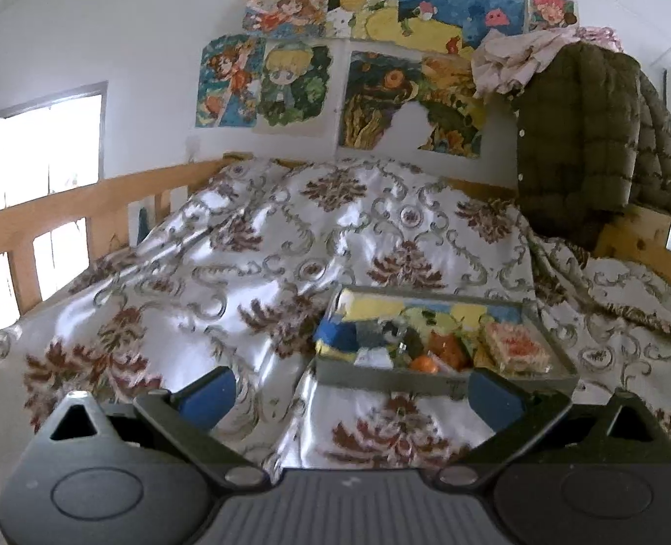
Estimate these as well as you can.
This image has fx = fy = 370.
### What distance separates the wooden bed rail at (x=54, y=207) from the camera?
16.3 in

### Of the shallow grey tray at (x=397, y=379) and the olive quilted jacket at (x=588, y=137), which is a longer way from the camera?
the olive quilted jacket

### What's the camera's distance to the blue packet at (x=341, y=336)?
20.9 in

### Estimate the distance between the camera and the spot at pixel (x=82, y=99).
49.5 in

### Checking: how far is the spot at pixel (x=329, y=436) from my camera right now?
13.4 in

### depth of the red wrapped snack at (x=448, y=351)
18.4 in

### the small orange fruit at (x=422, y=363) or the spot at pixel (x=139, y=157) nearer to camera
the small orange fruit at (x=422, y=363)

### The spot at pixel (x=209, y=111) is how far from the camera?
49.5 in

